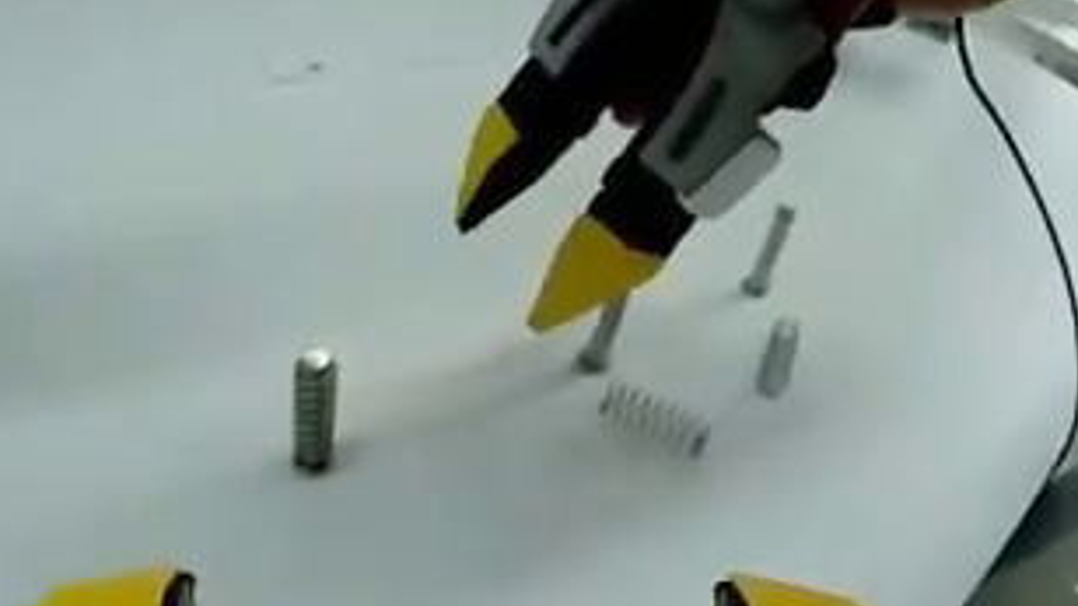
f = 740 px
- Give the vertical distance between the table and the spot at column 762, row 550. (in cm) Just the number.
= 0.0
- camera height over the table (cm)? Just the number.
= 23.9
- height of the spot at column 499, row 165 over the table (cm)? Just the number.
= 11.7
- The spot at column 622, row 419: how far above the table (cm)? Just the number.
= 0.0
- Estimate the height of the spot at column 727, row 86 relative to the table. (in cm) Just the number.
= 17.4
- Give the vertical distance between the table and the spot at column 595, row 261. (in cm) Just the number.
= 11.2
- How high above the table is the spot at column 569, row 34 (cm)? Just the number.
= 16.6
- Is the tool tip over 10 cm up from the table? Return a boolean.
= true
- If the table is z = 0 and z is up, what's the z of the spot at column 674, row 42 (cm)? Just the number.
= 17.3
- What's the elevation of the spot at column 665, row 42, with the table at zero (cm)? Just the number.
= 17.2
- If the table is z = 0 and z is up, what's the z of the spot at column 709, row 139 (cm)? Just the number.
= 15.9
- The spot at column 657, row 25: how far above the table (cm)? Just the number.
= 17.8
